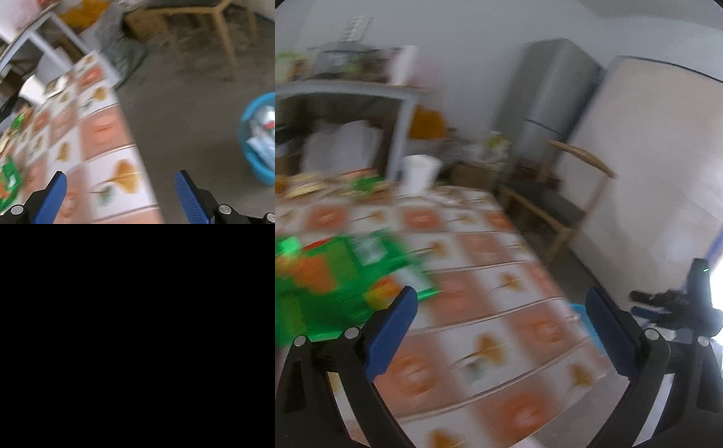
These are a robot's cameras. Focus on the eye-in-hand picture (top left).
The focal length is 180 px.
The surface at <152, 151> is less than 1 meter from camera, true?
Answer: Yes.
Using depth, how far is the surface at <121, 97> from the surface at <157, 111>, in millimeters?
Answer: 316 millimeters.
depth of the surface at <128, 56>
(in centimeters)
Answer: 114.4 centimeters.
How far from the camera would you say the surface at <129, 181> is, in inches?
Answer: 8.7 inches.
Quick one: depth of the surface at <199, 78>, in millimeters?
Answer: 880 millimeters.
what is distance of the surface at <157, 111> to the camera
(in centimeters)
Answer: 90.6 centimeters.
